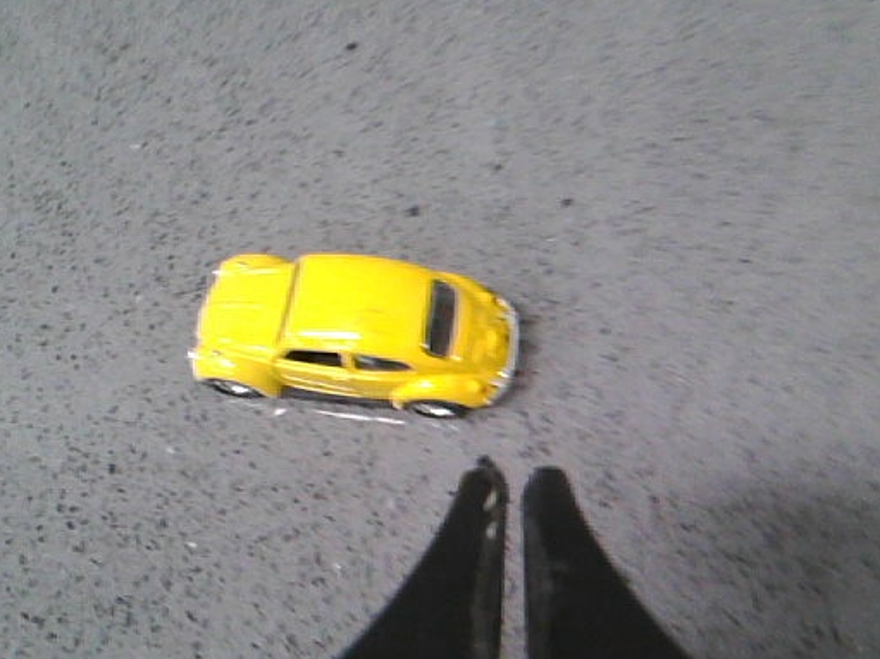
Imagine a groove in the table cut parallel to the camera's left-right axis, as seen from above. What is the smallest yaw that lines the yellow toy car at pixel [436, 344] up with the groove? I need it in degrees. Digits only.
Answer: 10
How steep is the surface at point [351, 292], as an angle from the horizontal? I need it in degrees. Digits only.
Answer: 1
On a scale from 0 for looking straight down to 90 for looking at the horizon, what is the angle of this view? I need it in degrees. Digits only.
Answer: 27
